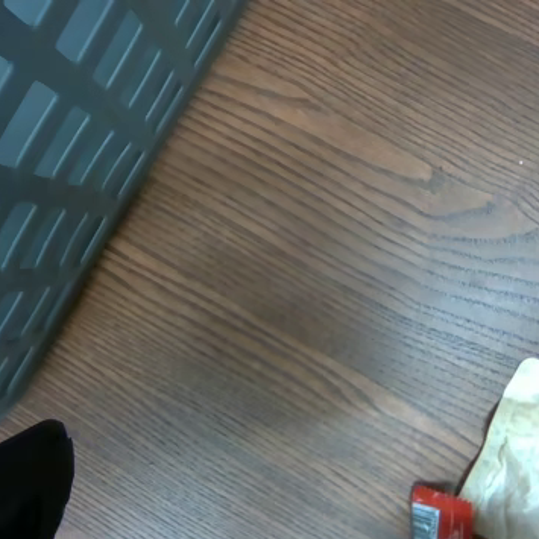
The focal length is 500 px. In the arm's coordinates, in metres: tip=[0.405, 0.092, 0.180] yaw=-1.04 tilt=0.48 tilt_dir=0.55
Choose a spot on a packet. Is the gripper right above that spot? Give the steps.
Packet: at (524, 488)
Where the gripper would land: (325, 342)
Error right in the picture ≈ 0.108 m
Error up in the picture ≈ -0.076 m
Picture right, in the arm's axes = (cos(yaw), sin(yaw)) = (cos(-1.04), sin(-1.04)) = (0.506, -0.862)
Picture up, in the arm's axes = (-sin(yaw), cos(yaw)) = (0.862, 0.506)
Move = error right × picture right + error up × picture up = 0.108 × (0.506, -0.862) + (-0.076) × (0.862, 0.506) = (-0.011, -0.132) m
Goal = tip + move = (0.405, 0.092) + (-0.011, -0.132) = (0.394, -0.040) m
Length of the move = √((-0.011)² + (-0.132)²) = 0.132 m
Lined up (within 0.02 m)? 0.132 ≥ 0.02, so no
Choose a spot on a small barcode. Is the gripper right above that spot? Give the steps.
Small barcode: at (422, 513)
Where the gripper would land: (325, 342)
Error right in the picture ≈ 0.055 m
Error up in the picture ≈ -0.095 m
Picture right, in the arm's axes = (cos(yaw), sin(yaw)) = (cos(-1.04), sin(-1.04)) = (0.506, -0.862)
Picture up, in the arm's axes = (-sin(yaw), cos(yaw)) = (0.862, 0.506)
Move = error right × picture right + error up × picture up = 0.055 × (0.506, -0.862) + (-0.095) × (0.862, 0.506) = (-0.054, -0.095) m
Goal = tip + move = (0.405, 0.092) + (-0.054, -0.095) = (0.351, -0.003) m
Length of the move = √((-0.054)² + (-0.095)²) = 0.109 m
Lined up (within 0.02 m)? 0.109 ≥ 0.02, so no
